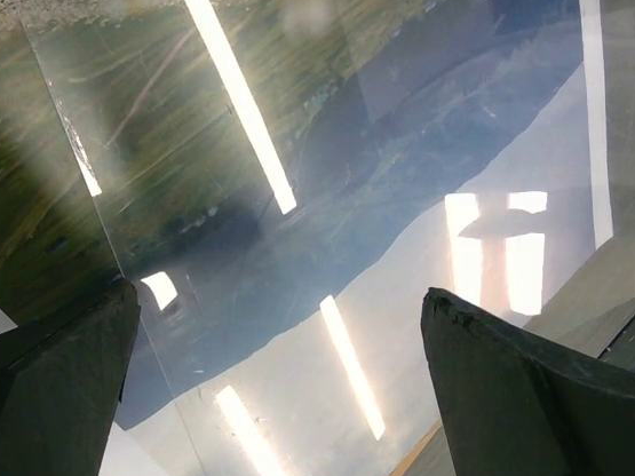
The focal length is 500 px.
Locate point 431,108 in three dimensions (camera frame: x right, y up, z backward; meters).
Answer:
(0.045, 0.052, -0.201)

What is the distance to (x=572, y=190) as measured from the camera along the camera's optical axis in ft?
0.946

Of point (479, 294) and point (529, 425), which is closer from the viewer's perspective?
point (529, 425)

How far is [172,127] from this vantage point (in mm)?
139

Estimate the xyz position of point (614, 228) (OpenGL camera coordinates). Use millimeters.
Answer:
(198, 7, -341)

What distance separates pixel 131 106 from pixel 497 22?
0.518ft

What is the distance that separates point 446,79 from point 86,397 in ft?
0.561

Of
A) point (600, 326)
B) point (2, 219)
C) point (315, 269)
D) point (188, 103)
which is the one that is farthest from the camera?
point (600, 326)

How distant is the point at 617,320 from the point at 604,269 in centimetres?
7.2

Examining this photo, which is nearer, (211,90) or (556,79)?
(211,90)

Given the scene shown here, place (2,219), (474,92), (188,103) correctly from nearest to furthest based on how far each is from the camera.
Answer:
(2,219) < (188,103) < (474,92)

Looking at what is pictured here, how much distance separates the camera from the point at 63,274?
0.434 feet

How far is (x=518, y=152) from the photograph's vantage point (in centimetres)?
24.6

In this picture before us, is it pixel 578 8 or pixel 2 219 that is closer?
pixel 2 219

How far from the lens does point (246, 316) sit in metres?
0.174

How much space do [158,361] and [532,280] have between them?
220 mm

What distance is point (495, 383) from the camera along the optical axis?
97 millimetres

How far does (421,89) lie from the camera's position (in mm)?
194

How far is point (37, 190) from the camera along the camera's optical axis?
0.401ft

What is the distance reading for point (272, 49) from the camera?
151 millimetres

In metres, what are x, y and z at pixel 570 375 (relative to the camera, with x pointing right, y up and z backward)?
(0.040, -0.022, -0.081)

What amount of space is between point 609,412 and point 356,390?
0.541 ft

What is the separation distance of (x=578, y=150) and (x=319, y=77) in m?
0.184
